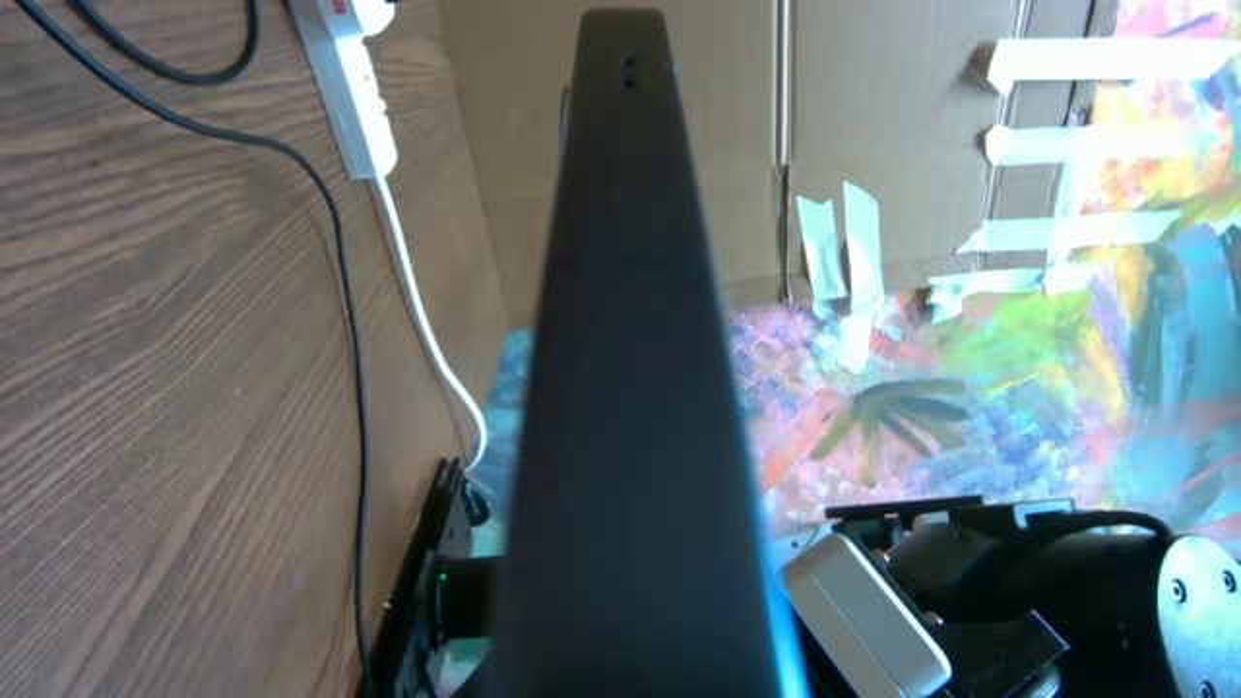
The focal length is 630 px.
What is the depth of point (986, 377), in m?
1.100
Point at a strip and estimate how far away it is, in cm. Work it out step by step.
Pixel: (1106, 229)
Edges: (969, 237), (1167, 227)
Apparent size = √((1167 - 969)² + (237 - 227)²) = 198 px
Real size ≈ 32.1 cm
Distance = focal length · real size / apparent size = 630 · 32.1 / 198 = 102.1 cm
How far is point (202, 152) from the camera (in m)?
0.328
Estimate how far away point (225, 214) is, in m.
0.342
